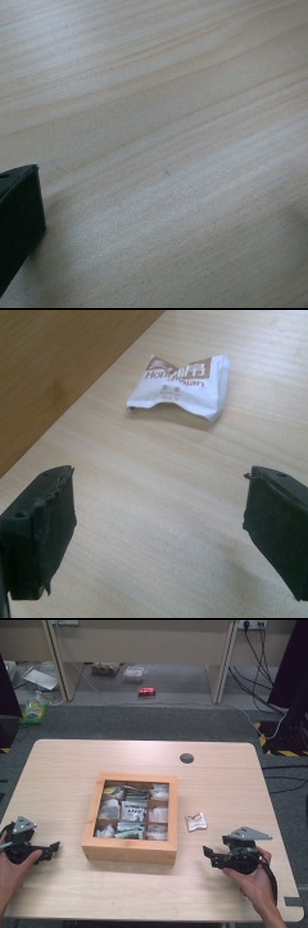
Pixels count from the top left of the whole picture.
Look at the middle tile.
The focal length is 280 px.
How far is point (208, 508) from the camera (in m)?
0.137
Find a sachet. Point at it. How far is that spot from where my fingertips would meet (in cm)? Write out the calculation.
Where the fingertips would meet: pixel (156, 480), depth ~ 11.2 cm
Sachet: pixel (181, 384), depth ~ 16.3 cm
Forward = object depth - fingertip depth = 16.3 - 11.2 = 5.1 cm
Right of the fingertips ~ 1.9 cm
Down from the fingertips ~ -5.3 cm
Total distance = sqrt(forward**2 + right**2 + down**2) = sqrt(5.1**2 + 1.9**2 + (-5.3)**2) = 7.6 cm
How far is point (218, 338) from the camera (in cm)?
20.7
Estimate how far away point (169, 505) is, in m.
0.140
